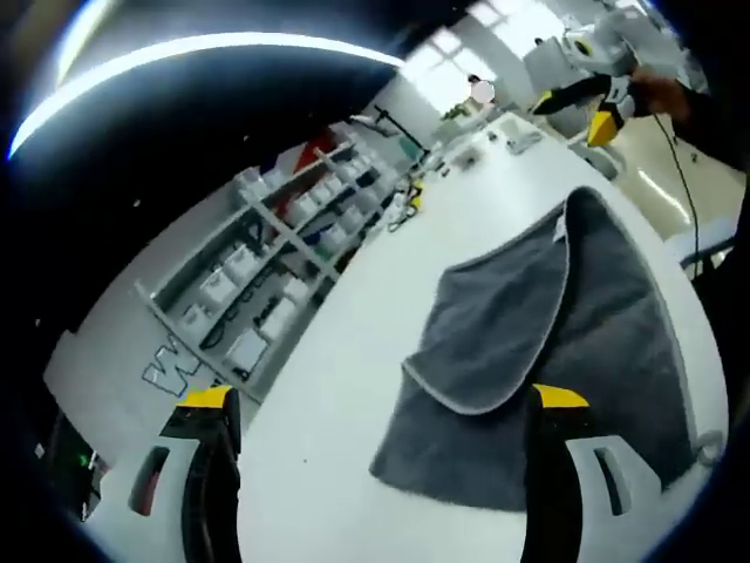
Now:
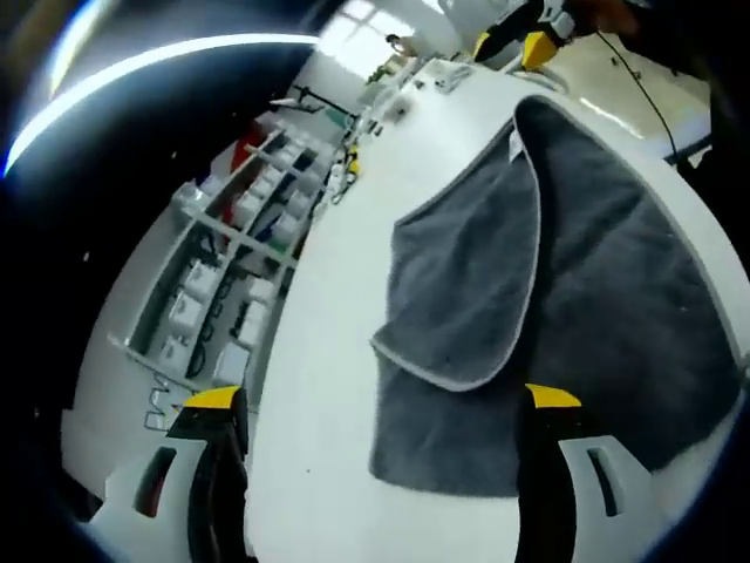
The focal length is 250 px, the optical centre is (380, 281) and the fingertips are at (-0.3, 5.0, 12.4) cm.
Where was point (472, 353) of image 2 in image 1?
[482, 388]
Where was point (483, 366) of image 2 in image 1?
[488, 399]
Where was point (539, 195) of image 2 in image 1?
[567, 277]
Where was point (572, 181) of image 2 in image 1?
[597, 267]
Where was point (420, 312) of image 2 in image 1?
[448, 348]
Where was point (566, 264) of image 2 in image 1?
[572, 336]
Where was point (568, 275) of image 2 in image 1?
[572, 345]
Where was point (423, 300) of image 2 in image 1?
[453, 339]
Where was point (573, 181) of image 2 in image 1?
[598, 267]
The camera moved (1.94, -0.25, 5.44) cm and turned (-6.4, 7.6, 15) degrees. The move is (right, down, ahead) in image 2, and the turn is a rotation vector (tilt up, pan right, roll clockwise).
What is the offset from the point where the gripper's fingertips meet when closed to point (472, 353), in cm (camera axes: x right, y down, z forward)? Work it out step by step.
In image 1: (482, 388)
Lens distortion: too large to triangulate
Estimated depth ~ 18.1 cm
Right of the camera ~ 7.2 cm
Down from the camera ~ 5.7 cm
Offset = (right, down, depth) - fingertips = (7.2, 5.7, 18.1) - (-0.3, 5.0, 12.4) = (7.5, 0.7, 5.7) cm
If I closed now, would that point be between the fingertips? no
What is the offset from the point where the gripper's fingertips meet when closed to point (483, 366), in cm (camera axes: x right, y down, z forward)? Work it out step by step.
In image 1: (488, 399)
Lens distortion: too large to triangulate
Estimated depth ~ 16.6 cm
Right of the camera ~ 7.6 cm
Down from the camera ~ 6.3 cm
Offset = (right, down, depth) - fingertips = (7.6, 6.3, 16.6) - (-0.3, 5.0, 12.4) = (7.9, 1.3, 4.2) cm
If I closed now, would that point be between the fingertips? no
